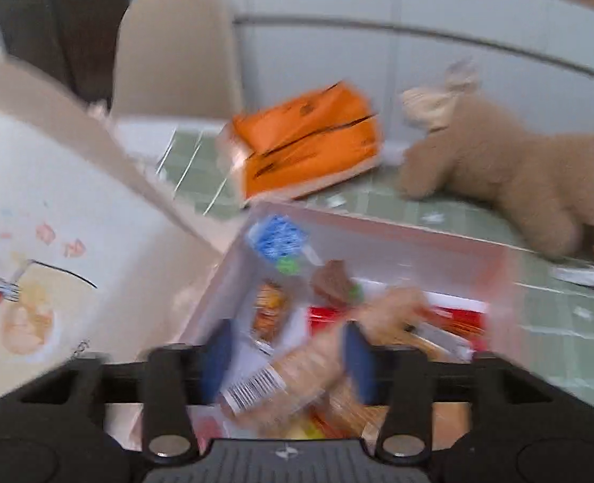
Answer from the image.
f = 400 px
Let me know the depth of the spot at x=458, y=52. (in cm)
93.5 cm

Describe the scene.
A black gripper with blue pads is held over an open pale pink box filled with packaged items. An orange package and a brown plush toy lie behind the box on a green checked surface. A pale panel with a cartoon-like drawing rises on the left.

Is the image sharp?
No, the whole image is rather blurry.

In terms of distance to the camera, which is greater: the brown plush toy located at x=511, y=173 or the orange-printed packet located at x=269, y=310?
the brown plush toy

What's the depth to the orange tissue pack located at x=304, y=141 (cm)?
37.3 cm

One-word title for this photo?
Packages

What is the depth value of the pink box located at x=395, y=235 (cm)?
28.3 cm

